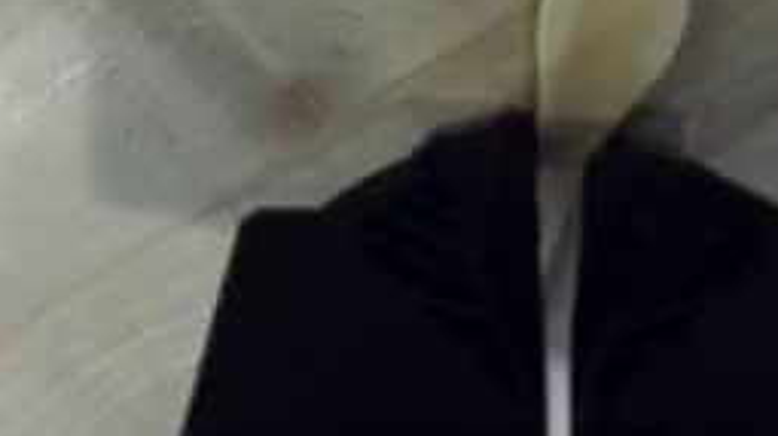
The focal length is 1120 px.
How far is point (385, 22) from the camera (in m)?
0.200
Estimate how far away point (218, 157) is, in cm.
21.3
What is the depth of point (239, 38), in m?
0.202
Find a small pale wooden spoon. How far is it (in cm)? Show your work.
Pixel: (611, 25)
Endpoints: (538, 41), (681, 41)
Apparent size = 681 - 538 = 143 px
Physical size ~ 2.6 cm
Distance = focal length * physical size / apparent size = 1120 * 2.6 / 143 = 20.4 cm
